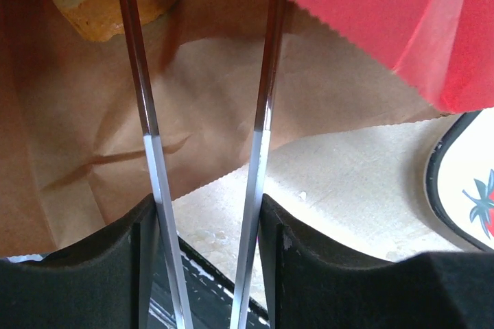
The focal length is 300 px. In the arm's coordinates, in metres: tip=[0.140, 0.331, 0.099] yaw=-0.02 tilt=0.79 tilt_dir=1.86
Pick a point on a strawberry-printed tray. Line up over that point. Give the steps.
Strawberry-printed tray: pixel (460, 175)
Going straight down, the gripper lands at: (243, 172)
Gap right in the picture ≈ 0.142 m
Gap up in the picture ≈ 0.005 m
Picture right, in the arm's axes = (cos(yaw), sin(yaw)) = (cos(-0.02), sin(-0.02)) = (1.000, -0.020)
Picture up, in the arm's axes = (-sin(yaw), cos(yaw)) = (0.020, 1.000)
Move = gap right × picture right + gap up × picture up = 0.142 × (1.000, -0.020) + 0.005 × (0.020, 1.000) = (0.142, 0.002) m
Target = tip + move = (0.140, 0.331) + (0.142, 0.002) = (0.282, 0.333) m
Distance to move = √(0.142² + 0.002²) = 0.142 m
Already lined up (within 0.02 m)? 0.142 ≥ 0.02, so no
